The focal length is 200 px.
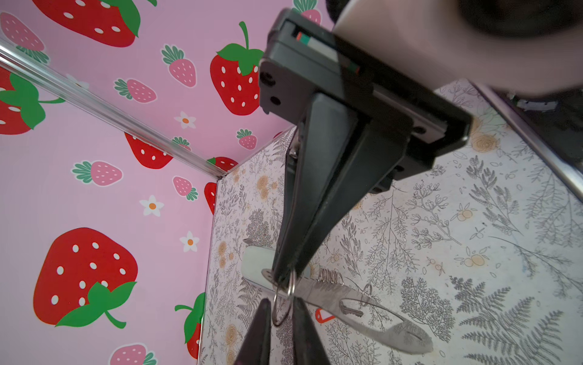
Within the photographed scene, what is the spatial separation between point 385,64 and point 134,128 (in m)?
0.725

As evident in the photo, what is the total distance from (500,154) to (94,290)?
2.516ft

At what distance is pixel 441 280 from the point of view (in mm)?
276

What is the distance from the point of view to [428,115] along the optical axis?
0.313 feet

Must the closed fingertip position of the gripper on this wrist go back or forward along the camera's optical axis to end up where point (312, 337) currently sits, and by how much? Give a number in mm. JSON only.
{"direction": "back", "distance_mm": 25}

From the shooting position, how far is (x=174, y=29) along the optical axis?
444mm

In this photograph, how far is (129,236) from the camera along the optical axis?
524mm

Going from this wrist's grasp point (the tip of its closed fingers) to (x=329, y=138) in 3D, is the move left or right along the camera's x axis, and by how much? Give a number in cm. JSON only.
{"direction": "right", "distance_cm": 2.0}

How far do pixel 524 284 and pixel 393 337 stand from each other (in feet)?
0.527

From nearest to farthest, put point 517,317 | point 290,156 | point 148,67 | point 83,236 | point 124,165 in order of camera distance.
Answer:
point 290,156
point 517,317
point 83,236
point 148,67
point 124,165

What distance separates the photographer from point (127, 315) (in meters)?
0.464

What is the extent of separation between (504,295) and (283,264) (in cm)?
30.6

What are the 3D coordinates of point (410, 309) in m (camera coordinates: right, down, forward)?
(0.179, 0.154, 0.286)

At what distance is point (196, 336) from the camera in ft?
1.825

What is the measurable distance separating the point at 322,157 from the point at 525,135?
1.196 feet

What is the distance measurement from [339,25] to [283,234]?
8.9cm

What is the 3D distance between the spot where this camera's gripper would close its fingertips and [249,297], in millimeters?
432

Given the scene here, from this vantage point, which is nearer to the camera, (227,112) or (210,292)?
(210,292)

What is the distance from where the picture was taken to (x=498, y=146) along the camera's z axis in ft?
0.947

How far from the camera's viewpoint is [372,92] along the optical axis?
0.287 feet

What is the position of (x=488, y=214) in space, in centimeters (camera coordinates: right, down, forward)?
(27.4, 2.7, 27.1)

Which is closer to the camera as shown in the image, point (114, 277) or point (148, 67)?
point (114, 277)

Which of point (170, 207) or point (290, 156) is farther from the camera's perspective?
point (170, 207)

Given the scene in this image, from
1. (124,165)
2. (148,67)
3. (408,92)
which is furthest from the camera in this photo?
(124,165)

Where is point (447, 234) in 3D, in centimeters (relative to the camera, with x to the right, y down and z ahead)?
(23.5, 5.6, 29.0)

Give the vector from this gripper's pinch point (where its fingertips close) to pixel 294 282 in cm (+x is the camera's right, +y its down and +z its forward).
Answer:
(0.6, -1.2, 0.0)

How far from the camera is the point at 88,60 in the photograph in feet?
1.577
